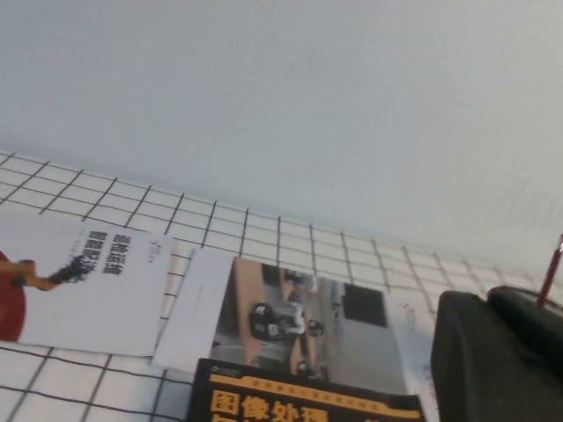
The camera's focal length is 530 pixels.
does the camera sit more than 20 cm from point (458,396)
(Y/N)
N
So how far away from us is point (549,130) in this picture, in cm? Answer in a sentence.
The camera is 73.0 cm from point (549,130).
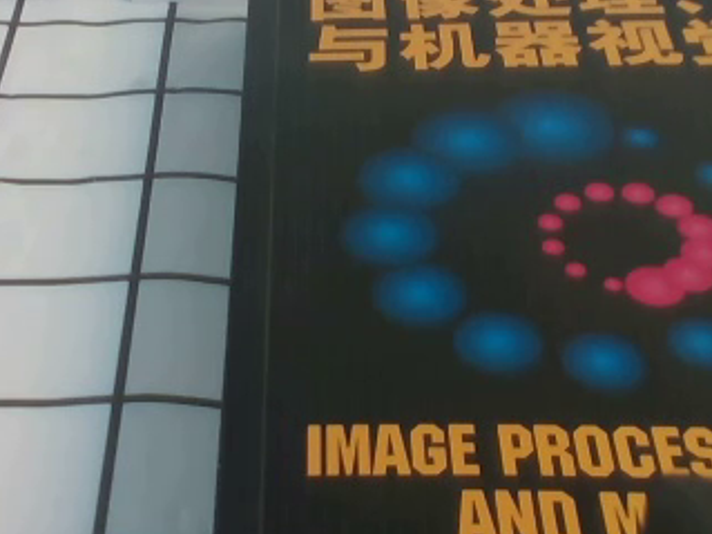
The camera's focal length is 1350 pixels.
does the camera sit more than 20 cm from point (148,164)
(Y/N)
Y
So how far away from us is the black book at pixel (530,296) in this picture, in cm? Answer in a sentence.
The camera is 28.3 cm from the black book at pixel (530,296).
